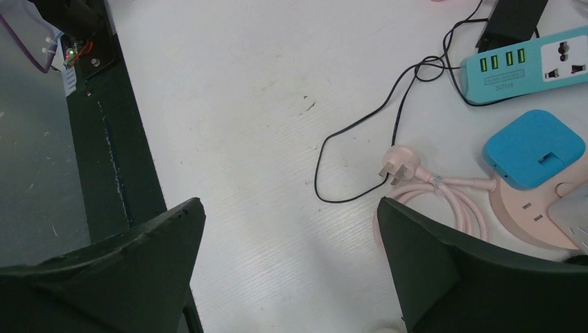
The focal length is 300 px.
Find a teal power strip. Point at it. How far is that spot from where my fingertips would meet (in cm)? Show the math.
Where the fingertips would meet: pixel (291, 205), depth ≈ 14.9 cm
Teal power strip: pixel (537, 65), depth ≈ 27.7 cm
Ahead = object depth - fingertip depth = 27.7 - 14.9 = 12.8 cm
Right of the fingertips ≈ 22.9 cm
Down from the fingertips ≈ -11.5 cm
Straight-line distance = √(ahead² + right² + down²) = √(12.8² + 22.9² + (-11.5)²) = 28.6 cm
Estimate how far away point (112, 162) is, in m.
0.446
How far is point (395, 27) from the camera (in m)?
0.375
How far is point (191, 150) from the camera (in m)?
0.414
